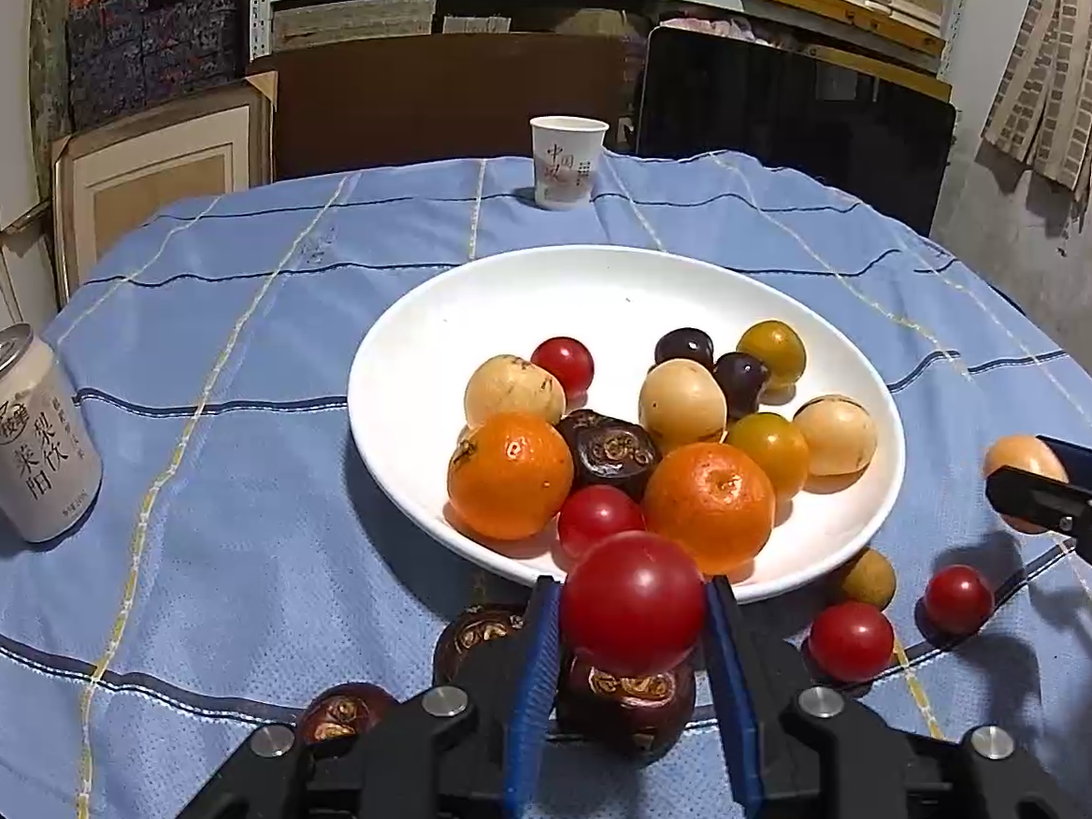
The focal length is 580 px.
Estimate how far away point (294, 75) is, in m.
0.92
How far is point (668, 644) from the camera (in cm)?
10.8
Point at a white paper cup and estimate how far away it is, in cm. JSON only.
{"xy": [568, 142], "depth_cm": 45.6}
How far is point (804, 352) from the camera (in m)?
0.29
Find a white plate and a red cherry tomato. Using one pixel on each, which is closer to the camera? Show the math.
White plate: at (615, 298), depth ≈ 35.0 cm
Red cherry tomato: at (636, 597), depth ≈ 10.6 cm
Compare the depths: 10.6 < 35.0
Closer to the camera: red cherry tomato
